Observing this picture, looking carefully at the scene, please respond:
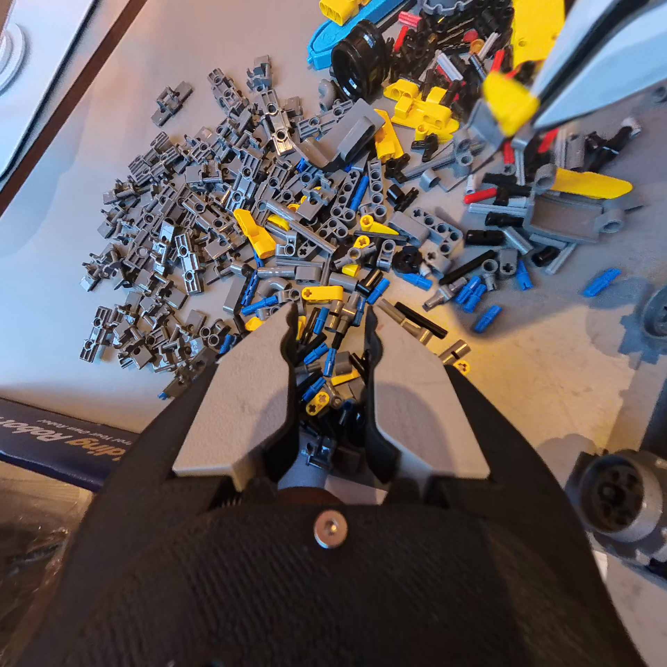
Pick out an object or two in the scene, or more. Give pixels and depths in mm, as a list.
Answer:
- blue pins [317, 352]: 158 mm
- grey tabletop [541, 379]: 137 mm

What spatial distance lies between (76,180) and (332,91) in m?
0.214

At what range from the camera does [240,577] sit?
0.044 m

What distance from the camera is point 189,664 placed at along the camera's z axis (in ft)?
0.121

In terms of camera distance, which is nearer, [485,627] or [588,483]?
[485,627]

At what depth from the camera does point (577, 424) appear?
131 mm

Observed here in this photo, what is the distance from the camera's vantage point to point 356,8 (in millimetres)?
178

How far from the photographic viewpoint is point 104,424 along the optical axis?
0.611 ft

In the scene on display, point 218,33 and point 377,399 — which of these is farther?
point 218,33

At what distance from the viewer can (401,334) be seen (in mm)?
108

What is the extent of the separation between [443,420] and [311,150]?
161 mm

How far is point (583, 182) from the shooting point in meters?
0.139

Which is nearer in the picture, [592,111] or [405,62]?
[592,111]

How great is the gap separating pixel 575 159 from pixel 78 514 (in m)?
0.302

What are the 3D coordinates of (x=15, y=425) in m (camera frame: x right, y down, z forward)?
(-0.175, 0.051, 0.154)

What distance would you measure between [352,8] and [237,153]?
11.6 centimetres

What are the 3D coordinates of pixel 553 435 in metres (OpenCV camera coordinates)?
(0.104, 0.048, 0.132)

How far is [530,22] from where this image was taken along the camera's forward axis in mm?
157
